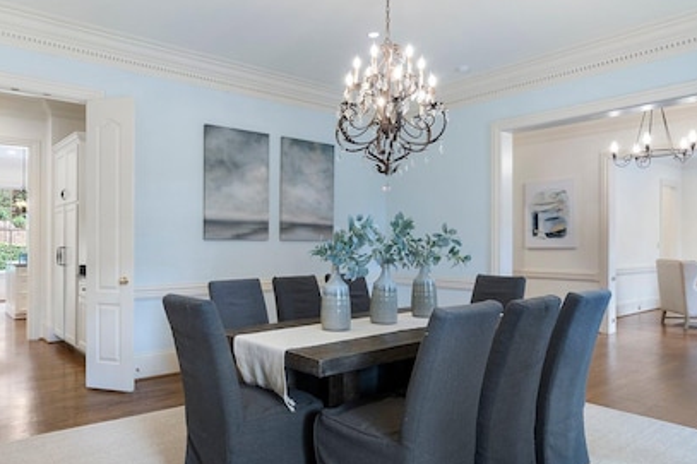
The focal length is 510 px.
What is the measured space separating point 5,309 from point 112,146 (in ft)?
21.5

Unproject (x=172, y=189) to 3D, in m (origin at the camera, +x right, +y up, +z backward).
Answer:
(-1.62, 0.39, -4.53)

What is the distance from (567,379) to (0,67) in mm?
4261

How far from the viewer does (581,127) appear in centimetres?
733

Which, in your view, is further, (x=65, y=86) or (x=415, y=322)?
(x=65, y=86)

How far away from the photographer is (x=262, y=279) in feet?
17.0

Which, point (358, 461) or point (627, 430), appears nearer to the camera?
point (358, 461)

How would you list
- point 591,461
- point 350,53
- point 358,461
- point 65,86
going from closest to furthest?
point 358,461 → point 591,461 → point 65,86 → point 350,53

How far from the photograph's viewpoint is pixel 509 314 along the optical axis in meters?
2.09

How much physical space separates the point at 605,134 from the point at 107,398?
6.80 m

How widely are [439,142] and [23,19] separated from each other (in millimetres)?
4049

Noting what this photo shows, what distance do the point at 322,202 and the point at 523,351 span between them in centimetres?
377

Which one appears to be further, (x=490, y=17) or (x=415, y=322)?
(x=490, y=17)

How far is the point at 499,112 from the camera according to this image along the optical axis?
5.31m

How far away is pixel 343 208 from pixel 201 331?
13.4ft

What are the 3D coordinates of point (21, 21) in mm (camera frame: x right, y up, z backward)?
(-2451, 1579, -3620)

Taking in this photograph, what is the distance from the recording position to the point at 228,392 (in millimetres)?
2037

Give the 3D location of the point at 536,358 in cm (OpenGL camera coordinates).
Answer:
(81, -55, -232)

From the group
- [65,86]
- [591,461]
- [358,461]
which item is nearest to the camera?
[358,461]

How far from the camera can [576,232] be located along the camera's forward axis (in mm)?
7382

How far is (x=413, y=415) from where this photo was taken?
1855 millimetres

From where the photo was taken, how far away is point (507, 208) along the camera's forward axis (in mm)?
5338

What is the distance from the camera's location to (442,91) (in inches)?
224
